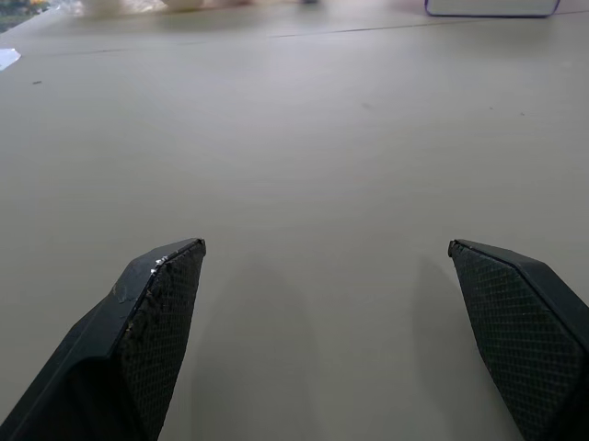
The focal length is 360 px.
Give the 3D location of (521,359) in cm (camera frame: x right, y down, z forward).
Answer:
(4.3, 2.6, 6.9)

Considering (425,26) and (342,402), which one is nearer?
(342,402)

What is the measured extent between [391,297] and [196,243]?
2.29 inches

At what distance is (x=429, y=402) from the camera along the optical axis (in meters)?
0.08

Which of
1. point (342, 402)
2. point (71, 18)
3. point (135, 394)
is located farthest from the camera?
point (71, 18)

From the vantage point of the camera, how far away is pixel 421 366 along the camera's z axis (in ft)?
0.30

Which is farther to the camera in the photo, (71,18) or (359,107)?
(71,18)

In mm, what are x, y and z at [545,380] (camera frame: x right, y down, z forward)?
(44, 28, 63)

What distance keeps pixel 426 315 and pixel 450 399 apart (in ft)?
0.08

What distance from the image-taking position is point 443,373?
0.288 ft

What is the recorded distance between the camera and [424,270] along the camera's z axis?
4.44 inches

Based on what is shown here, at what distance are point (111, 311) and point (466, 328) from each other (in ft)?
0.28

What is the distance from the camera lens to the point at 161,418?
0.225ft

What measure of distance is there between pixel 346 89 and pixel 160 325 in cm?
18.4

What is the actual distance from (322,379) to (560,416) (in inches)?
1.94

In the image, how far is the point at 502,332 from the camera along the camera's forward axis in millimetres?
75

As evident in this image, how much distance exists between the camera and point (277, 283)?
0.370 ft

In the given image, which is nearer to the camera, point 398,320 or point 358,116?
point 398,320

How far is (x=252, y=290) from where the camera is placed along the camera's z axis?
0.11 metres

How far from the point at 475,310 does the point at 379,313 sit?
0.085 feet

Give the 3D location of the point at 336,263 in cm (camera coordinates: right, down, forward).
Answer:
(1.3, 1.3, 11.8)

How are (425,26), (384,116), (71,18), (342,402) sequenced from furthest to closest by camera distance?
(71,18), (425,26), (384,116), (342,402)

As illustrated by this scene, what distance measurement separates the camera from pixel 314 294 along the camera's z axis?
0.11 metres
